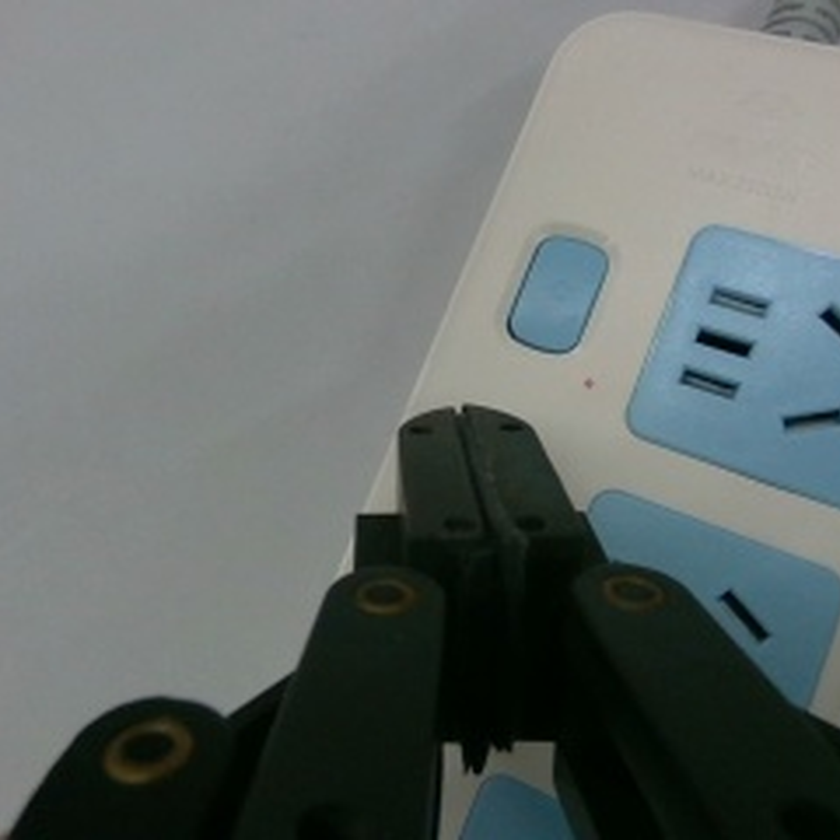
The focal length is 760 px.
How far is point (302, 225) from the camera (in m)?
0.164
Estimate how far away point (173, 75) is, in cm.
18.2
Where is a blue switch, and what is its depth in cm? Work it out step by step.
Pixel: (551, 306)
Edge pixels: (535, 349), (580, 238)
Apparent span = sqrt((580 - 535)^2 + (349 - 238)^2) = 120 px
True span ≈ 1.9 cm
Distance = focal length * true span / apparent span = 760 * 1.9 / 120 = 12.0 cm
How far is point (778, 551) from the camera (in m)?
0.101
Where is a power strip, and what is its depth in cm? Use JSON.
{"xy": [729, 271], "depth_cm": 11.0}
